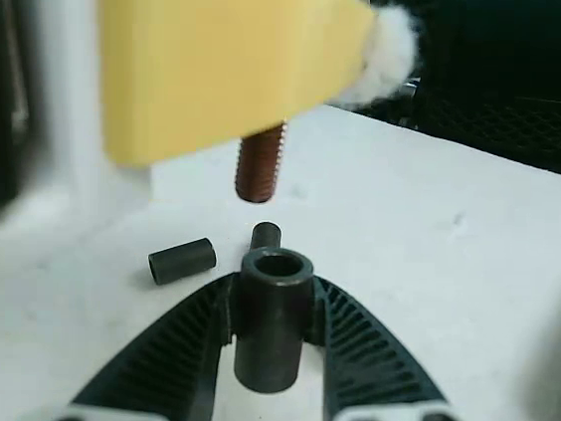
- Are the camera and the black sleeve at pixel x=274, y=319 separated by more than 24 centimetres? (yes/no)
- No
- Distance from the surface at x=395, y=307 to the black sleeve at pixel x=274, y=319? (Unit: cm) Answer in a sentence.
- The Euclidean distance from the black sleeve at pixel x=274, y=319 to the surface at x=395, y=307 measures 15.2 centimetres.
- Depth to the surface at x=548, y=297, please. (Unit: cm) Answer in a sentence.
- The camera sees the surface at x=548, y=297 at a depth of 26.7 centimetres.
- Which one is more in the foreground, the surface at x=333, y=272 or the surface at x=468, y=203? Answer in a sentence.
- Of the surface at x=333, y=272 and the surface at x=468, y=203, the one in front from the camera's view is the surface at x=333, y=272.
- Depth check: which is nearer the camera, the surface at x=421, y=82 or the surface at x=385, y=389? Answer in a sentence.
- Weighing the surface at x=421, y=82 against the surface at x=385, y=389 for camera distance, the nearer is the surface at x=385, y=389.
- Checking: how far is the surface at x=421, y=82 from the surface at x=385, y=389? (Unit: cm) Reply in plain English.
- Straight-line distance, the surface at x=421, y=82 to the surface at x=385, y=389: 76.1 centimetres.
